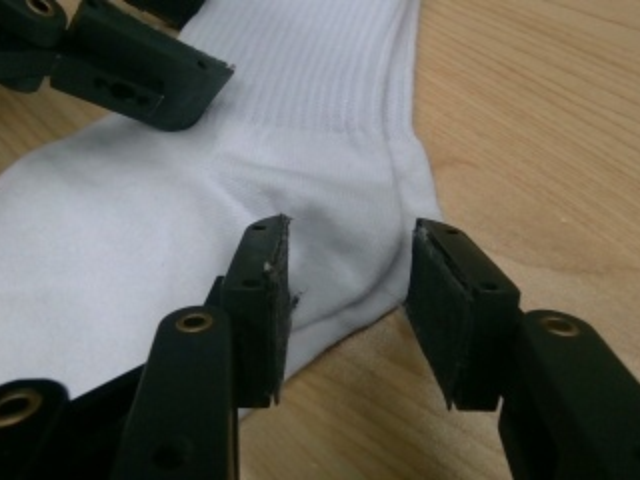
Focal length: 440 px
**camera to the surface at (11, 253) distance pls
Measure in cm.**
11.7

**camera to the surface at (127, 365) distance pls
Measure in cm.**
10.1

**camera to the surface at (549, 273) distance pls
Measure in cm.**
11.4

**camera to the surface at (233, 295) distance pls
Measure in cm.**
6.8

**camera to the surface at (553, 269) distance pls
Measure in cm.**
11.5

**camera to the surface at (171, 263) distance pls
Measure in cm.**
10.9

